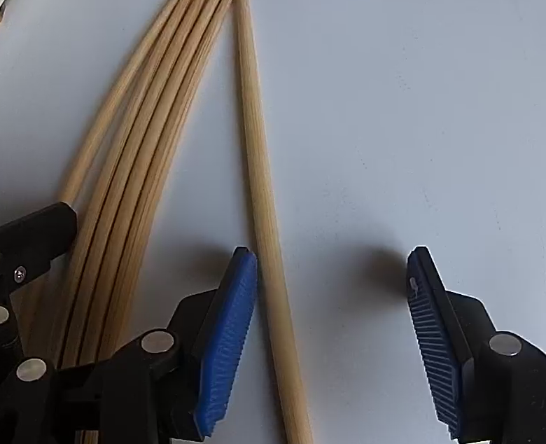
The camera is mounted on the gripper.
1. How far is the spot at (85, 103) from me, looking through this camera, in inches? No need to be exact.
about 7 in
2. I need to know which is nearer the camera, the spot at (451, 15) or the spot at (379, 309).
the spot at (379, 309)
3. How far away does the spot at (275, 80) sit from the point where this was shot, in inches? No need to be exact.
about 6 in
4. Quick check: how far is the spot at (275, 80) from the spot at (68, 316), in inches? No need to be exact.
about 5 in
5. Distance of the spot at (12, 300) from the lens, in inches? No need to be exact.
about 6 in
